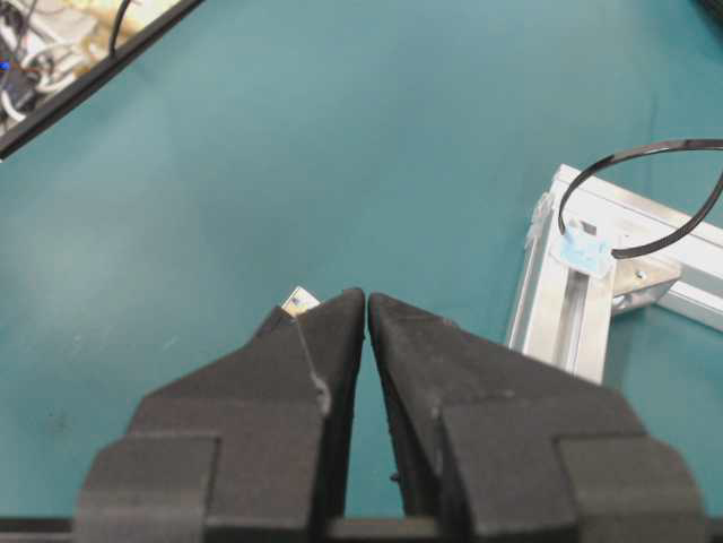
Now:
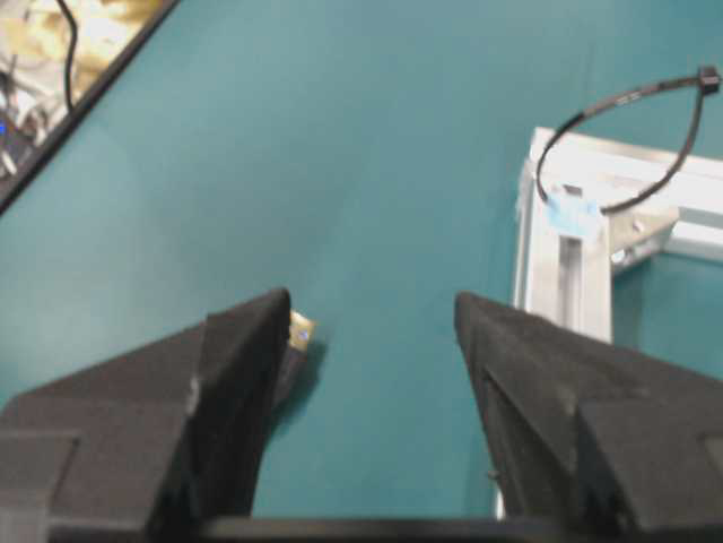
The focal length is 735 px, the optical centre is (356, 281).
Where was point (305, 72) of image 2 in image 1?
[349, 67]
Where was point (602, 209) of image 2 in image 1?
[613, 251]
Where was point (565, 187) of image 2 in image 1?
[582, 223]
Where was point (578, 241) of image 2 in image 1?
[586, 276]
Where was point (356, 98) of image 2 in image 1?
[393, 102]
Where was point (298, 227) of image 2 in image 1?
[319, 212]
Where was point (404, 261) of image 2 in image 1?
[415, 265]
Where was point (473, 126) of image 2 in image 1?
[500, 151]
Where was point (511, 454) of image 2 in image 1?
on the gripper
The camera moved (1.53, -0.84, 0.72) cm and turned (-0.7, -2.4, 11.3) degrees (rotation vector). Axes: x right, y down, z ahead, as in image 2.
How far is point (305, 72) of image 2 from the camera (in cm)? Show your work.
Match in image 1: (349, 67)
Lens distortion: small
Without the rotation = (349, 67) rotated by (0.7, 2.4, -11.3) degrees = (337, 60)
Disparity in x = 337 - 305 = 32 px
Pixels from centre = 337 - 356 = -19 px
Depth = (focal length * move right - pixels from centre * move ahead) / disparity = (735 * 1.53 - (-19) * 0.72) / 32 = (1124.55 - (-13.68)) / 32 = 1138.23 / 32 = 35.6 cm
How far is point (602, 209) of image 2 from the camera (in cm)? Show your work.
Match in image 1: (613, 251)
Lens distortion: small
Without the rotation = (613, 251) rotated by (0.7, 2.4, -11.3) degrees = (636, 188)
Disparity in x = 636 - 602 = 34 px
Pixels from centre = 636 - 356 = 280 px
Depth = (focal length * move right - pixels from centre * move ahead) / disparity = (735 * 1.53 - 280 * 0.72) / 34 = (1124.55 - 201.6) / 34 = 922.95 / 34 = 27.1 cm
